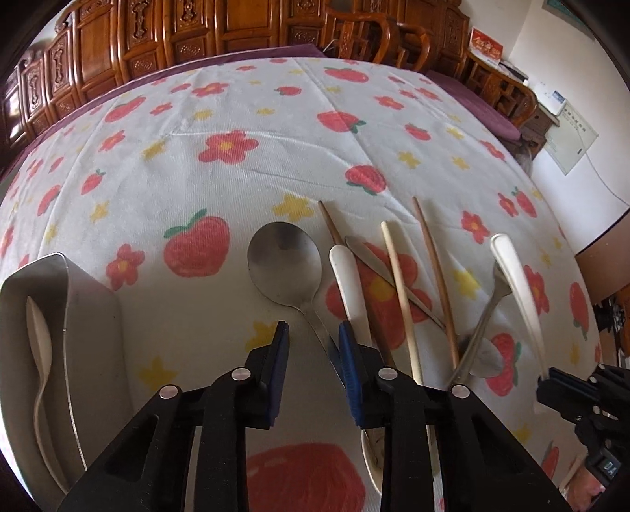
More than 7 inches between the camera and the point at (184, 324)?
A) Yes
B) No
B)

Which one is closer up, the point at (141, 184) or the point at (388, 308)?
A) the point at (141, 184)
B) the point at (388, 308)
B)

What's the 3D distance the point at (200, 186) to the point at (141, 184)?
A) 5.4 inches
B) 1.2 inches
C) 11.4 inches
D) 2.5 inches
D)

Depth reading at the point at (345, 171)?
A) 15.0 inches
B) 21.1 inches
C) 10.7 inches
D) 7.6 inches
D)

Range to the point at (439, 183)?
A) 14.5 inches
B) 8.1 inches
B)

does the point at (371, 362) exceed 2 inches in distance from the camera
A) Yes
B) No
A)

From where this photo was taken, how far away is the point at (200, 186)?
A) 13.4 inches
B) 3.4 inches
C) 6.7 inches
D) 1.7 inches
C)

